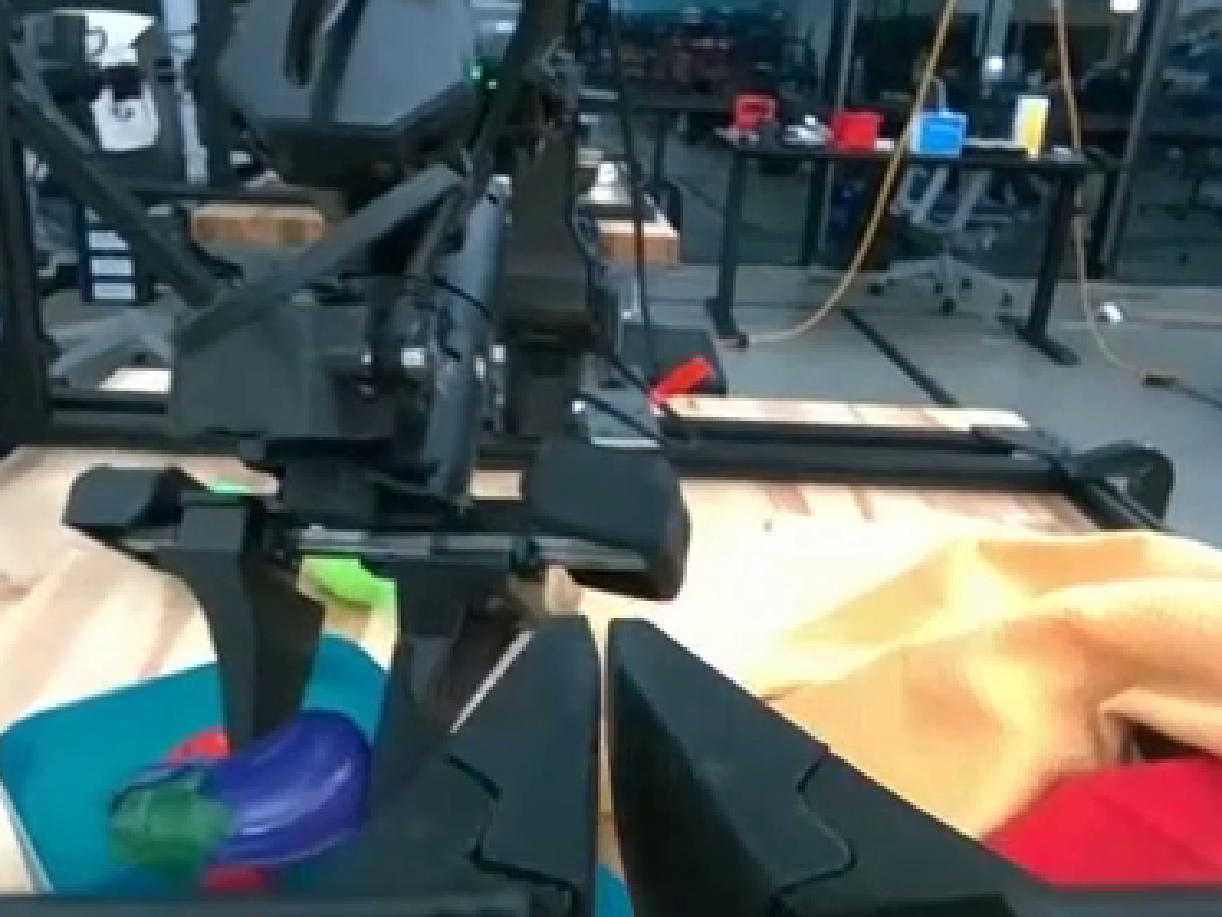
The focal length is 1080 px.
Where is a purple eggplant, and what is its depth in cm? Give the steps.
Position in the image: (261, 806)
Endpoints: (120, 850), (365, 763)
Span in pixels = √((365 − 120)² + (850 − 763)²) = 260 px
Physical span ≈ 6.1 cm
Distance = focal length × physical span / span in pixels = 1080 × 6.1 / 260 = 25.3 cm
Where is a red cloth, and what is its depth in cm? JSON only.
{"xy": [1180, 823], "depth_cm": 28.1}
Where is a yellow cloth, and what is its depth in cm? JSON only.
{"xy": [1042, 642], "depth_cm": 32.6}
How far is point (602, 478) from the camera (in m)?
0.271
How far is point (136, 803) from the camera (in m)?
0.257
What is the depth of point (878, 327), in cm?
457.8
